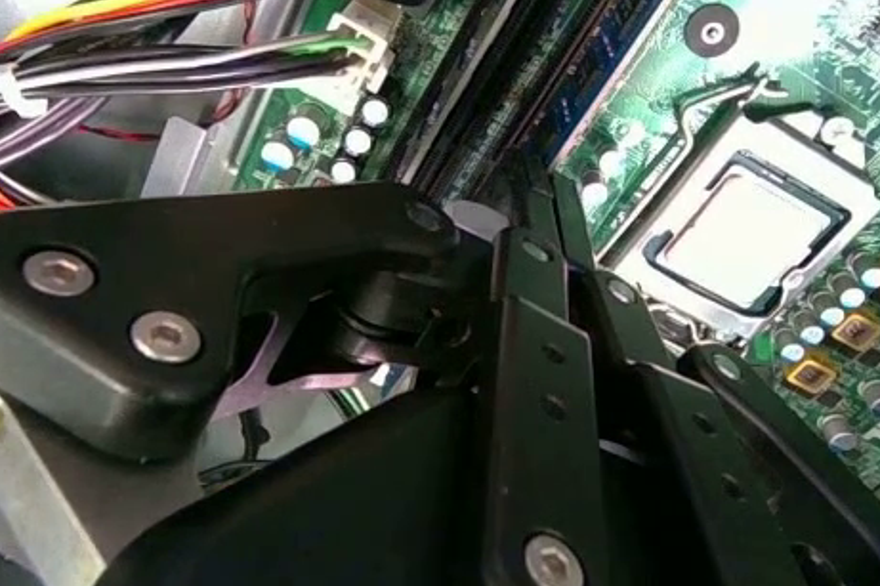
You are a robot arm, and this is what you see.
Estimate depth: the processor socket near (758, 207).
Depth: 18.3 centimeters.
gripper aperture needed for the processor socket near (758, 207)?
5.6 centimeters wide.
